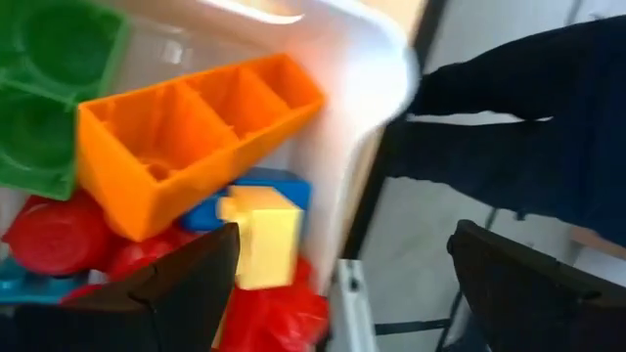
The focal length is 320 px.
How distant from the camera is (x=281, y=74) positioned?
0.141 meters

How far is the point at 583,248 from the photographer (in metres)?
2.404

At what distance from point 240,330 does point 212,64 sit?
0.121 m

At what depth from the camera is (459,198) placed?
5.328 ft

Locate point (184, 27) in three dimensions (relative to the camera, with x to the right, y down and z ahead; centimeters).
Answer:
(-5.8, -6.6, 13.8)

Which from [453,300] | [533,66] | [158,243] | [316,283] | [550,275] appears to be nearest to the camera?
[550,275]

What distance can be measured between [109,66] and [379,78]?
9.2cm

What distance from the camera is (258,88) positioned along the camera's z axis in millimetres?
122

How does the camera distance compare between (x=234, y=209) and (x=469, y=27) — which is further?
(x=469, y=27)

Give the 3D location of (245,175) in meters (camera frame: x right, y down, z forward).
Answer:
(-0.032, -0.002, 0.145)

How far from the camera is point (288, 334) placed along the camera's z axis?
0.132 m

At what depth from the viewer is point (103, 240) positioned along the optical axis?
115mm

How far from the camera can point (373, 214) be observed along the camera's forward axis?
9.06 inches

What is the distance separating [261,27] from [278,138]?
0.049 metres

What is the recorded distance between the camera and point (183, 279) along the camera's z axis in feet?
0.228

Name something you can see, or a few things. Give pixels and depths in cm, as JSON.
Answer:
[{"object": "yellow block", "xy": [264, 235], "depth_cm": 11.6}, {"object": "orange block", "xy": [196, 137], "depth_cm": 10.4}, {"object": "green block", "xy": [44, 88], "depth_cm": 9.6}]

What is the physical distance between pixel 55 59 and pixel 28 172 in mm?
36

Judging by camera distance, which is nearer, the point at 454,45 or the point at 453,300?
the point at 454,45
